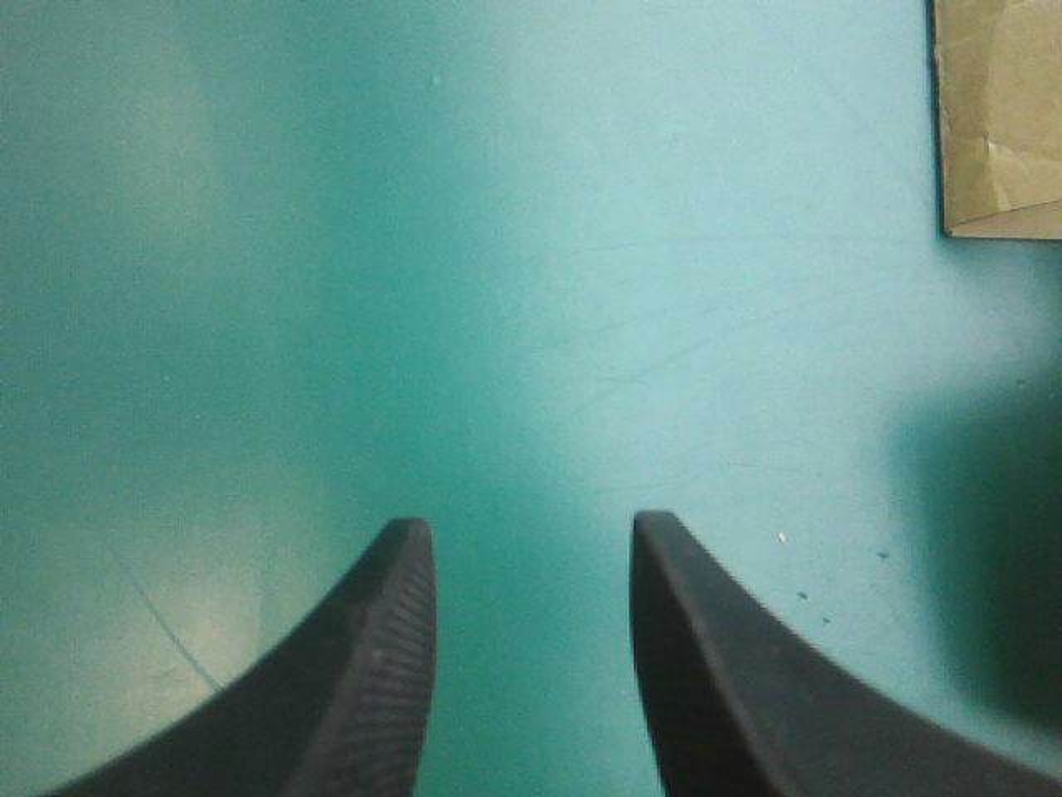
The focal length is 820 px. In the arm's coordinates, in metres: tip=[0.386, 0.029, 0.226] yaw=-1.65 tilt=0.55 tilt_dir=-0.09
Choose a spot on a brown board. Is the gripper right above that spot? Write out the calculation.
Brown board: at (999, 117)
Spot straight below the gripper: (528, 538)
Gap right in the image ≈ 0.158 m
Gap up in the image ≈ 0.133 m
Image right, in the arm's axes = (cos(yaw), sin(yaw)) = (cos(-1.65), sin(-1.65)) = (-0.079, -0.997)
Image up, in the arm's axes = (-sin(yaw), cos(yaw)) = (0.997, -0.079)
Move = gap right × image right + gap up × image up = 0.158 × (-0.079, -0.997) + 0.133 × (0.997, -0.079) = (0.120, -0.168) m
Target = tip + move = (0.386, 0.029) + (0.120, -0.168) = (0.506, -0.139) m
Length of the move = √(0.120² + (-0.168)²) = 0.206 m
Lined up (within 0.02 m)? 0.206 ≥ 0.02, so no
